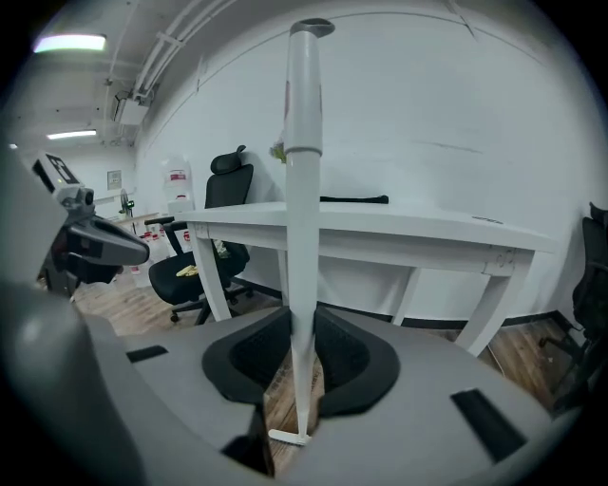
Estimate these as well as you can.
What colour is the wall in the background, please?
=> The wall in the background is white.
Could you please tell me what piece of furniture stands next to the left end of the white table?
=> A black office chair with a headrest stands next to the left end of the table.
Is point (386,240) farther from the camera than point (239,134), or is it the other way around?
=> Point (239,134).
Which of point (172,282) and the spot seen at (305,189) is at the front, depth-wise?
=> The spot seen at (305,189).
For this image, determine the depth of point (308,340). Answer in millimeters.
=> 106 millimetres.
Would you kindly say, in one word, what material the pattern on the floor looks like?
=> Wood
